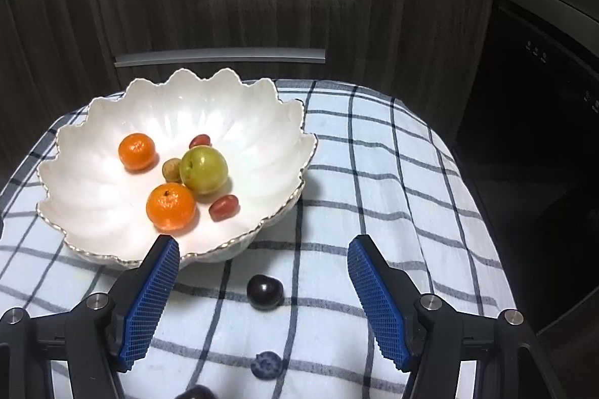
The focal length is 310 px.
In terms of the image's left and right, which way does the dark cherry at pixel (x=265, y=292) go to reach the checked cloth at pixel (x=386, y=160)?
Right
The dark cherry at pixel (x=265, y=292) is the target. Does the checked cloth at pixel (x=386, y=160) need to go farther from the camera or closer to it to reach it? Answer with one word.
Closer
Is the dark cherry at pixel (x=265, y=292) too wide for a parallel gripper with a 2 inches stroke?
No
Relative to the photo, should the dark cherry at pixel (x=265, y=292) be pushed down or up so it arrives at the checked cloth at pixel (x=386, y=160)?
Up
